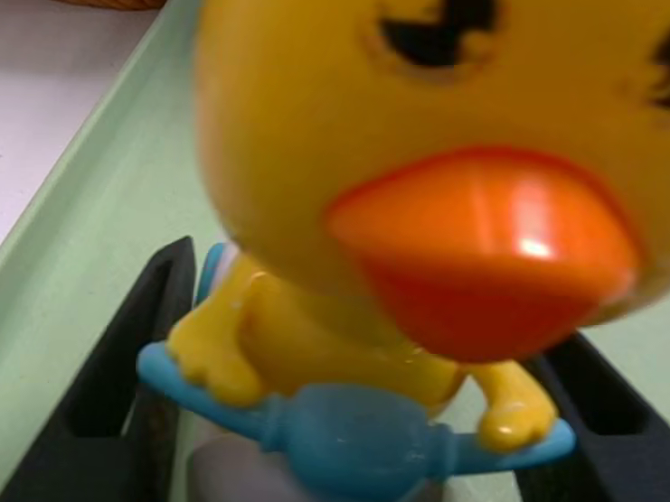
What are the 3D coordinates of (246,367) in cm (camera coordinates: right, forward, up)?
(-1.3, 8.5, -1.7)

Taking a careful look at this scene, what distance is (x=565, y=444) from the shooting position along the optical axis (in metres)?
0.08

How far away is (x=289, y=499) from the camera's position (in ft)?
0.27

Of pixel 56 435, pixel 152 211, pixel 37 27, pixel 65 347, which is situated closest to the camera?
pixel 56 435

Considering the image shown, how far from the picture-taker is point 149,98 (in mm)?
199

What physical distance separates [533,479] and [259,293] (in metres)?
0.05

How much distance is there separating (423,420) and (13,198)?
13.2 centimetres

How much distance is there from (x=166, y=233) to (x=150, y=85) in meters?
0.07

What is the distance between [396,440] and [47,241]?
0.355ft

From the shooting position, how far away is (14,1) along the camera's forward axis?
0.746 feet

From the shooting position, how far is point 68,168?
0.16 metres

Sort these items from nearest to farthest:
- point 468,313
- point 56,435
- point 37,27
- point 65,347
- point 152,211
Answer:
point 468,313, point 56,435, point 65,347, point 152,211, point 37,27

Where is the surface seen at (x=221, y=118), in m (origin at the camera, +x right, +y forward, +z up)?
(-0.012, 0.060, 0.014)

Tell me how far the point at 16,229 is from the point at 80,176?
0.03m

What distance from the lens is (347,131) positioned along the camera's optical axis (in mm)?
53

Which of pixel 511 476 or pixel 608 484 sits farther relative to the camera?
pixel 511 476

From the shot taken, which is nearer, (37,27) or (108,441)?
(108,441)

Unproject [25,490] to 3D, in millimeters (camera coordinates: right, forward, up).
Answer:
(-38, 67, -30)

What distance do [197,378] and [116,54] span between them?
17.3 cm

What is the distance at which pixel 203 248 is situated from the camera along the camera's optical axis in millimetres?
156

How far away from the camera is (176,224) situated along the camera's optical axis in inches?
6.33

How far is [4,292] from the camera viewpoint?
0.13 metres
